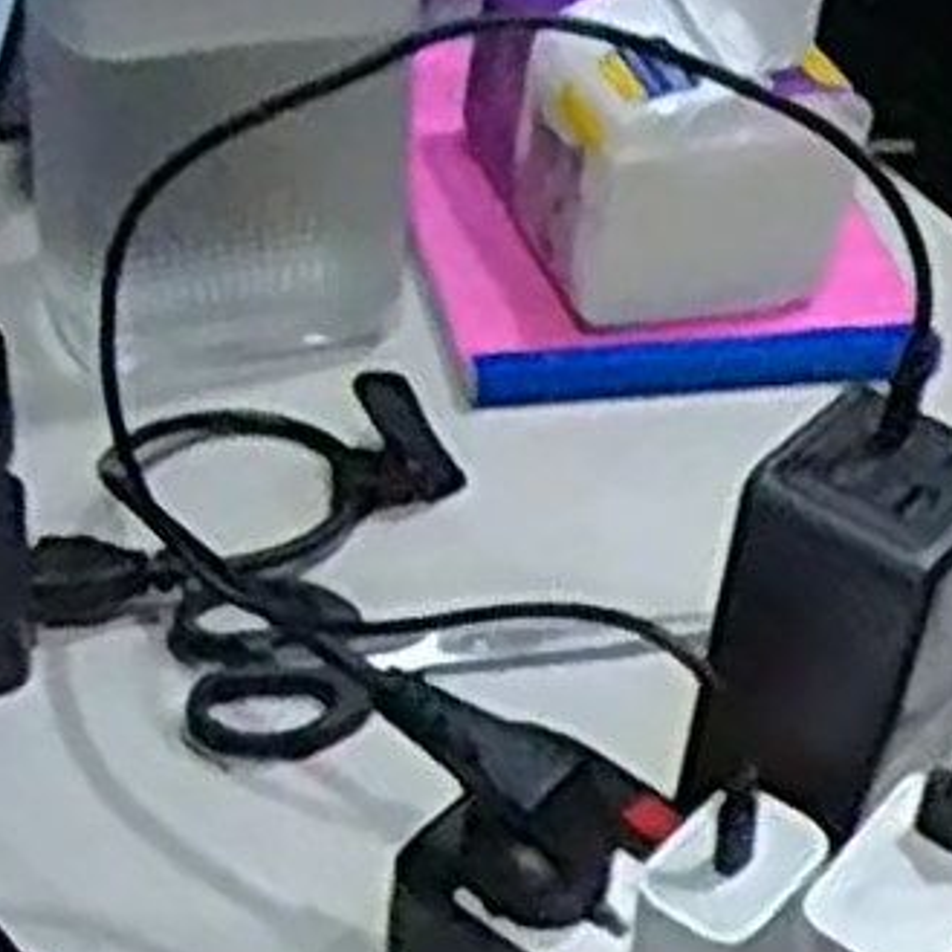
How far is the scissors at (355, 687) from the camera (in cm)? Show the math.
Edge pixels: (178, 660), (710, 670)
Physical span parallel to the image plane ≈ 15.0 cm
Span in pixels = √((710 − 178)² + (670 − 660)²) = 532 px
Focal length ≈ 2150 px
Depth = focal length × physical span ÷ span in pixels = 2150 × 15.0 ÷ 532 = 60.6 cm
